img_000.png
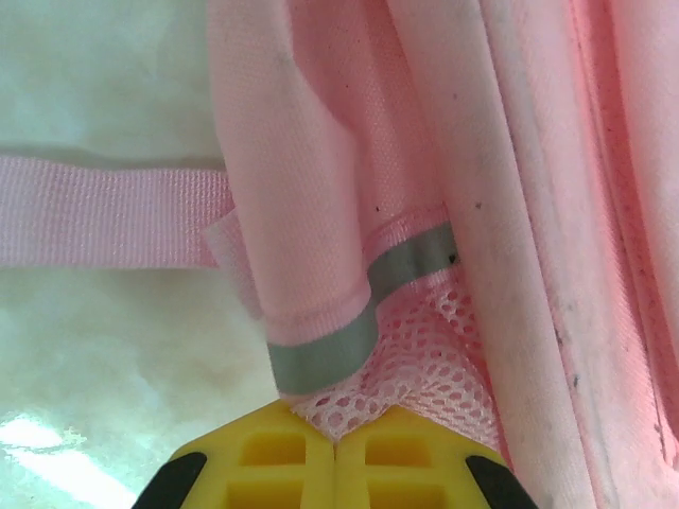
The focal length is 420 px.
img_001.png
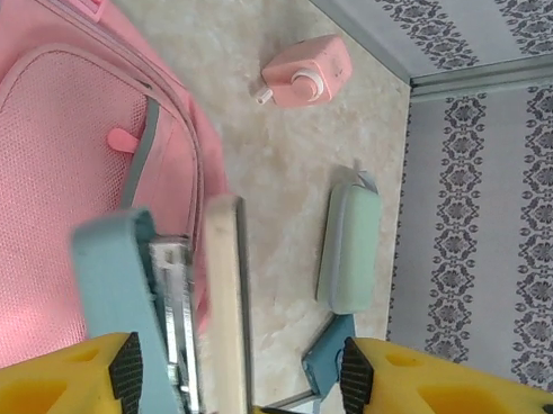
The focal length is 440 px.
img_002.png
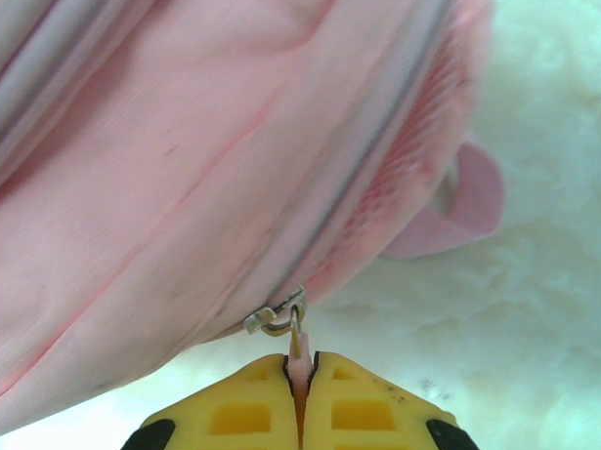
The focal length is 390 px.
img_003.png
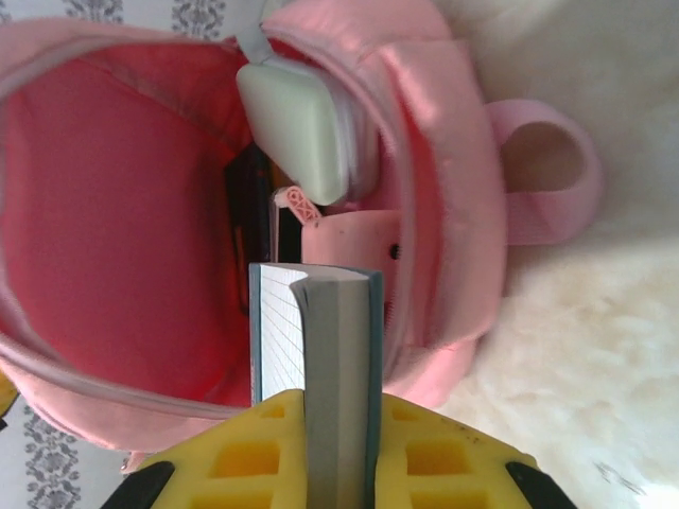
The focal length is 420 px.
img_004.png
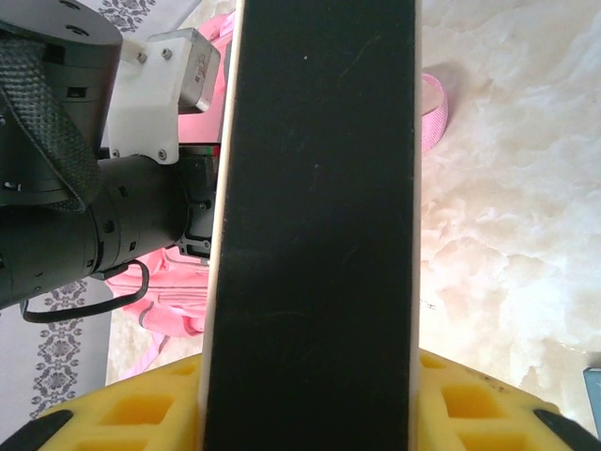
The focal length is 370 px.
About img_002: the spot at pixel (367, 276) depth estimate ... 16.0 cm
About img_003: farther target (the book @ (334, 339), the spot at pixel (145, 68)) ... The spot at pixel (145, 68)
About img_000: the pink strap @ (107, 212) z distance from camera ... 10.8 cm
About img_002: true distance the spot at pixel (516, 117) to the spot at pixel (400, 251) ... 8.4 cm
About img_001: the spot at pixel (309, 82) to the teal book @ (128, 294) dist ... 34.3 cm
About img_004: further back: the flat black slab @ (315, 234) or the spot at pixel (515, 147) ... The spot at pixel (515, 147)
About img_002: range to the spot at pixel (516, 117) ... 17.5 cm
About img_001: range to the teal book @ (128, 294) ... 17.1 cm
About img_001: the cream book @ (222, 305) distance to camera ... 16.4 cm
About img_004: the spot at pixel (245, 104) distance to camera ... 7.2 cm
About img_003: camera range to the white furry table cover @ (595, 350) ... 17.4 cm
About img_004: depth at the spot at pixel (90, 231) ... 16.3 cm
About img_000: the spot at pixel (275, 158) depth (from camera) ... 6.6 cm
